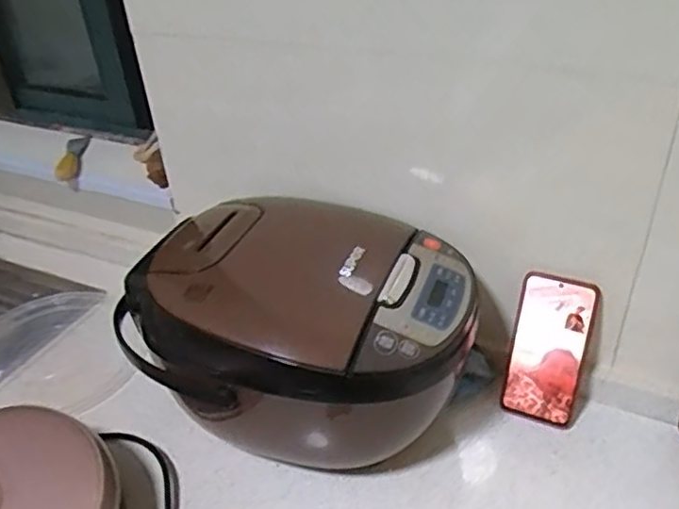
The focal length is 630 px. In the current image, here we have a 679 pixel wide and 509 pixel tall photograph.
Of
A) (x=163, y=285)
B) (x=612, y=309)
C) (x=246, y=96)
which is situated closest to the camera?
(x=163, y=285)

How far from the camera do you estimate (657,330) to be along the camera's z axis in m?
0.653

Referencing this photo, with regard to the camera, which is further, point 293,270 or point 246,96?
point 246,96

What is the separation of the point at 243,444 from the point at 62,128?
28.05 inches

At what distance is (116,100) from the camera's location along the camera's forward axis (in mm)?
1032

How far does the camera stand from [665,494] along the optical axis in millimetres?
623

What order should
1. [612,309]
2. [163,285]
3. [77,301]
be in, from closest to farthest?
[163,285]
[612,309]
[77,301]

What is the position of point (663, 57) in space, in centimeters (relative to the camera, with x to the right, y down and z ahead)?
(26.3, -16.0, 51.2)

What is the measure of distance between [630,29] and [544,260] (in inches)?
9.49

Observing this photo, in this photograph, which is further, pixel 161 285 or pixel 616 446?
pixel 616 446

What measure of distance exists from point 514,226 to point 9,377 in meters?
0.659

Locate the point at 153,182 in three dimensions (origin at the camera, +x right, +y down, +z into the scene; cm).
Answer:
(-26.8, -10.4, 91.3)

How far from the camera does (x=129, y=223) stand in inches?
37.91

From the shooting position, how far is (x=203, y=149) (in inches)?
34.64

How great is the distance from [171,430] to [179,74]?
0.437 metres

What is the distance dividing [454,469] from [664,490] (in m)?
0.206

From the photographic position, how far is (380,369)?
21.11 inches

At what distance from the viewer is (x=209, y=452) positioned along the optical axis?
2.311ft

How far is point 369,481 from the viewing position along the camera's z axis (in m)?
0.656

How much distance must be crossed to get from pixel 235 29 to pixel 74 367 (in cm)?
46.7

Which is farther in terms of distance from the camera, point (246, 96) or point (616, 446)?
point (246, 96)

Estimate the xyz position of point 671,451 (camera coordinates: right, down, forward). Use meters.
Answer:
(0.350, 0.207, 0.664)

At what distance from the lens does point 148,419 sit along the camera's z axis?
2.406 feet
